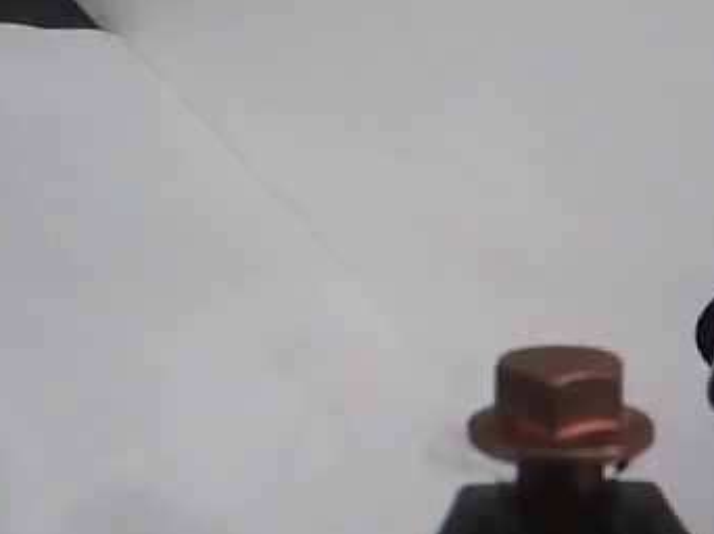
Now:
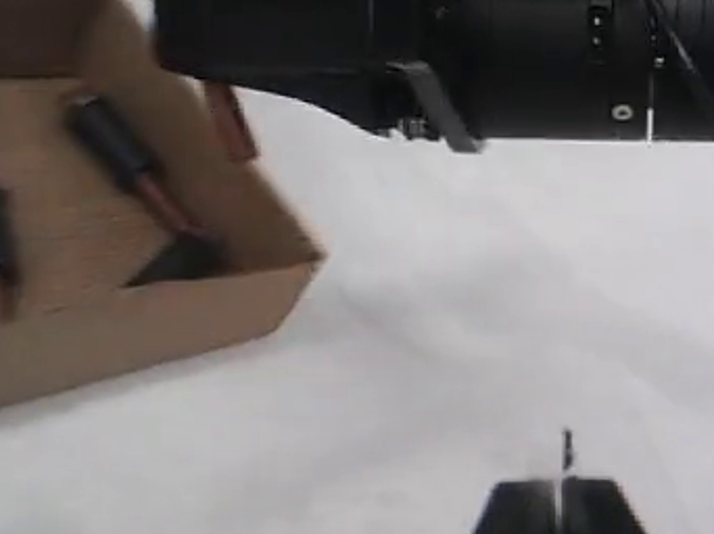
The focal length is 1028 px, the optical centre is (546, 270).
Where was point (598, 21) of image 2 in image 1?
moved
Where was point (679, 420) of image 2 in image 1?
[203, 432]
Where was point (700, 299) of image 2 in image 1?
[228, 309]
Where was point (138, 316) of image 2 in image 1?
out of view
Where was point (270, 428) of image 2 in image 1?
out of view
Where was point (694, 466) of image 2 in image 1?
[218, 476]
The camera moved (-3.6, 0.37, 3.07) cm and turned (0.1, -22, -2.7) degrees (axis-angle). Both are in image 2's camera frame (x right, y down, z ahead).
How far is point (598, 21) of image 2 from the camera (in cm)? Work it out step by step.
Same point in image 1: it moved, so can't triangulate
Estimated depth ≈ 27.8 cm
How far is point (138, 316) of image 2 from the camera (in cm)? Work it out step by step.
Same point in image 1: out of view, so can't triangulate
Estimated depth ≈ 34.3 cm
